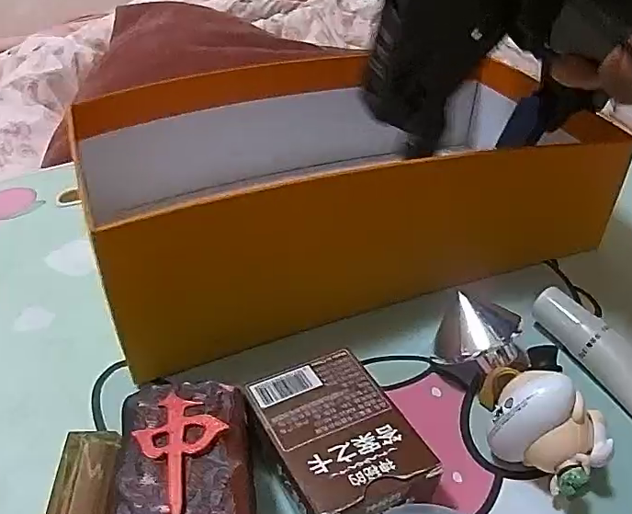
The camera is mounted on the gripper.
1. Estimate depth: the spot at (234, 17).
0.477 m
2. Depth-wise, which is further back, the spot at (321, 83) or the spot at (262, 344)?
The spot at (321, 83)
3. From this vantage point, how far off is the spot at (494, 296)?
0.241 m
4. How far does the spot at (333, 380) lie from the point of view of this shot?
0.175 m
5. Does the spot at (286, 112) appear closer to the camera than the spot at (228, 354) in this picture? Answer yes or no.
No
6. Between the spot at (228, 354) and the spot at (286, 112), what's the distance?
0.150 m
